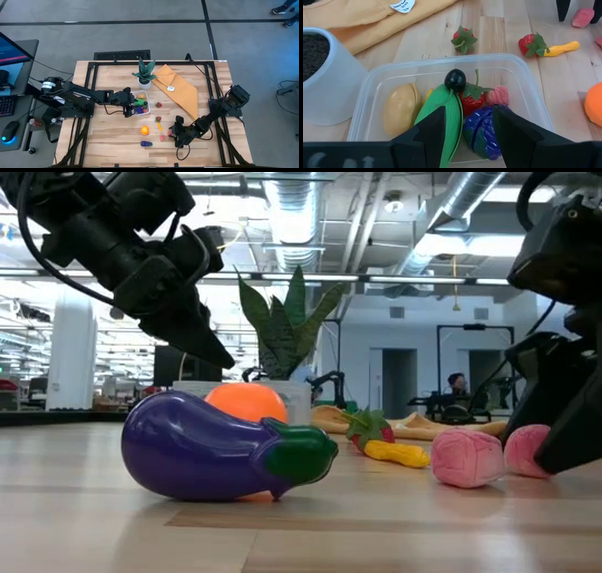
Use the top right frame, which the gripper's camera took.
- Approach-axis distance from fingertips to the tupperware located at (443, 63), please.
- 6.7 centimeters.
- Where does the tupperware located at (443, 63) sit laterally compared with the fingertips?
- Left by 2.2 centimeters.
